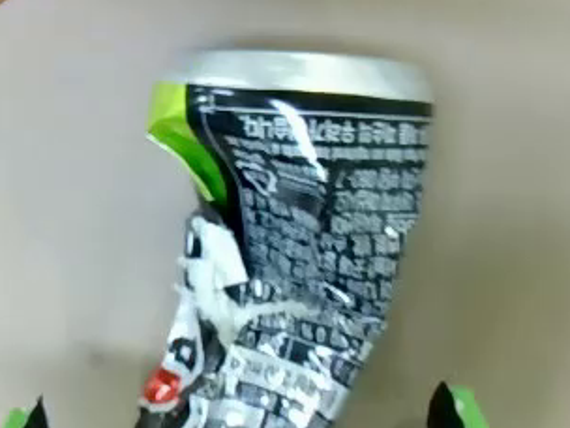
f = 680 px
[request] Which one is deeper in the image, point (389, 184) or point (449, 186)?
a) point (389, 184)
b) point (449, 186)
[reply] b
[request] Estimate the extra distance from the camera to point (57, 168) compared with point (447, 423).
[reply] 0.027 m.
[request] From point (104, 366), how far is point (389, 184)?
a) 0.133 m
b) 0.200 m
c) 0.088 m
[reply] c
